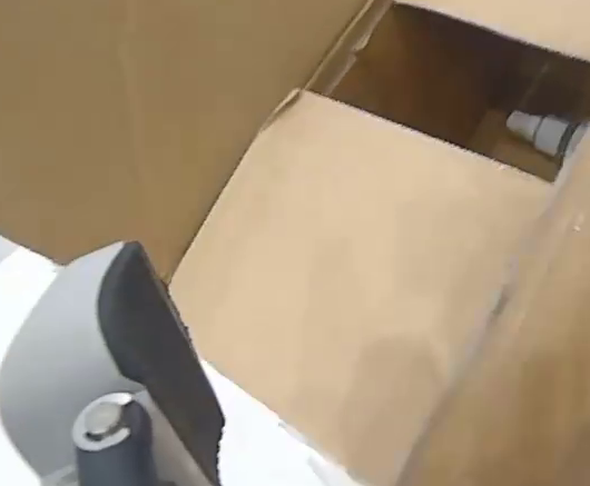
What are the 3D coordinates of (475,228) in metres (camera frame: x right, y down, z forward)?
(0.067, -0.006, 0.193)

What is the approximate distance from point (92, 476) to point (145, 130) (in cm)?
19.4

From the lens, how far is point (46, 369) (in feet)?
0.33

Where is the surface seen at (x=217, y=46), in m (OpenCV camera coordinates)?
(-0.035, -0.090, 0.259)

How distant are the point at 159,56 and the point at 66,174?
0.06 metres

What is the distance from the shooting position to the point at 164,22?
247 millimetres

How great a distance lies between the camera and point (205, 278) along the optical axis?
0.26 metres

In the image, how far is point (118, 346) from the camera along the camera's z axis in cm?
9.9

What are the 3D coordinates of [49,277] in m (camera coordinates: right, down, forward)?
(-0.218, 0.032, 0.537)

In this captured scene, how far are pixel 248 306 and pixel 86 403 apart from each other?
14.8 cm

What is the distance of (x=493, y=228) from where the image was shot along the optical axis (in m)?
0.19

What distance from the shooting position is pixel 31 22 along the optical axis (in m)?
0.23

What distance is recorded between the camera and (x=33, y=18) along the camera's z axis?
227 millimetres

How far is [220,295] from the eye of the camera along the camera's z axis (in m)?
0.26

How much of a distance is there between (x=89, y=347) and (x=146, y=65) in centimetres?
18.0

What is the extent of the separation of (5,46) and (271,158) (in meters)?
0.11

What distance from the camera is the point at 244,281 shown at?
0.820 feet
